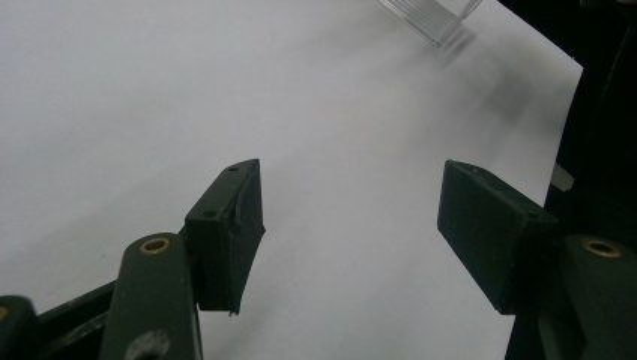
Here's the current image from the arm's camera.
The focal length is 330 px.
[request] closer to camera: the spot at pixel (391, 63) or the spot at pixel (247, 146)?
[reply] the spot at pixel (247, 146)
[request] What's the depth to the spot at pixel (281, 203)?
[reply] 182 mm
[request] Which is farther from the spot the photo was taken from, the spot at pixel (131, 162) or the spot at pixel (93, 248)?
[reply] the spot at pixel (131, 162)
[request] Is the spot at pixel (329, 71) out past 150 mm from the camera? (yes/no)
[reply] yes
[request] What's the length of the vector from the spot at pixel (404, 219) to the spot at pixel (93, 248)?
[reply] 167 mm
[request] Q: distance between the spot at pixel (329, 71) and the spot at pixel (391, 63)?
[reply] 71 mm
